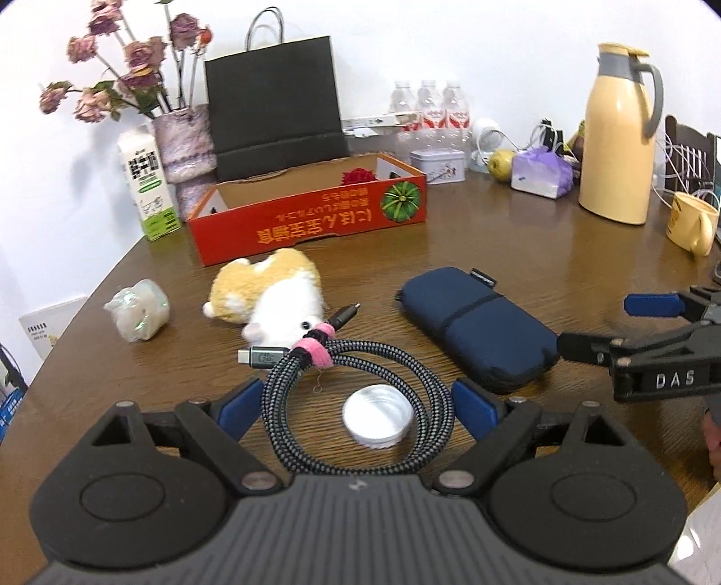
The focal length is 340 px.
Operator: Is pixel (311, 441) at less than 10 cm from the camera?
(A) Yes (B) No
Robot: B
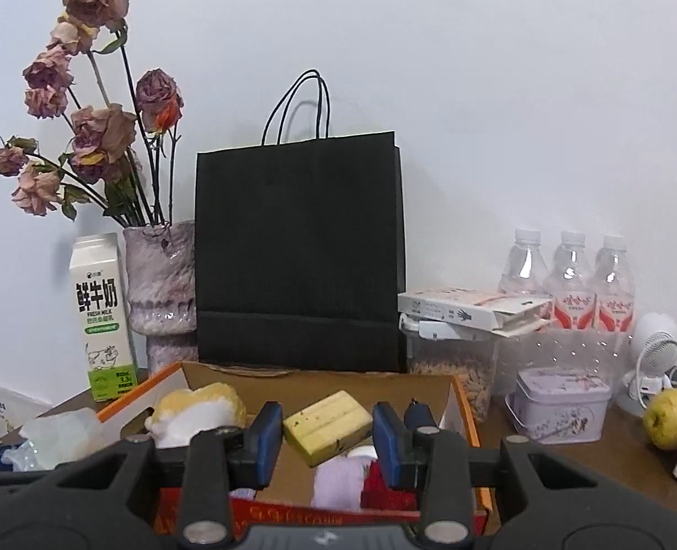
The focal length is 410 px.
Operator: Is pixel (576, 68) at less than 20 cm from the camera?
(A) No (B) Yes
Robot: A
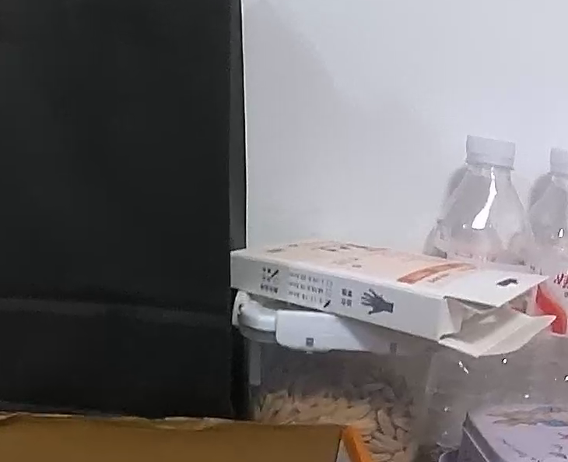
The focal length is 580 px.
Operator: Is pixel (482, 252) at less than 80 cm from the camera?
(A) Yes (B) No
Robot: A
